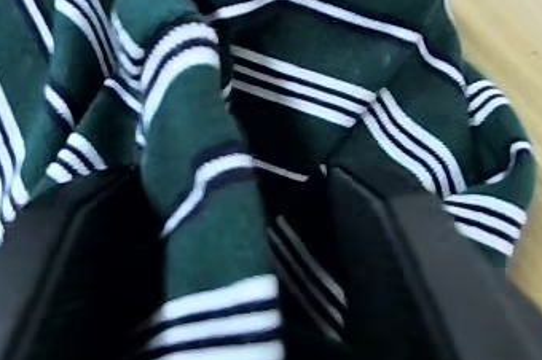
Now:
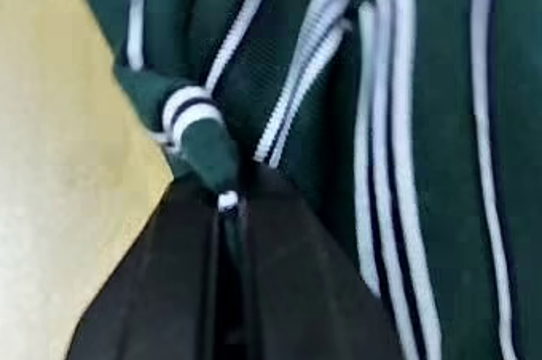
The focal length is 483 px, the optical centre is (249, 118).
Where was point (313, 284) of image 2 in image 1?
on the gripper
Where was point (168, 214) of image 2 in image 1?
on the gripper
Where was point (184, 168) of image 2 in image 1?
on the gripper
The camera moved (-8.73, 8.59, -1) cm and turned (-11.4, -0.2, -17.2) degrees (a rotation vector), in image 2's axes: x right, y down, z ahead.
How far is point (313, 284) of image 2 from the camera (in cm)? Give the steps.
Same point in image 1: it moves with the camera, so can't triangulate
Depth by eye ~ 6.4 cm
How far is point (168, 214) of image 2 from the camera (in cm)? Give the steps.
Same point in image 1: it moves with the camera, so can't triangulate
Depth by eye ~ 7.7 cm
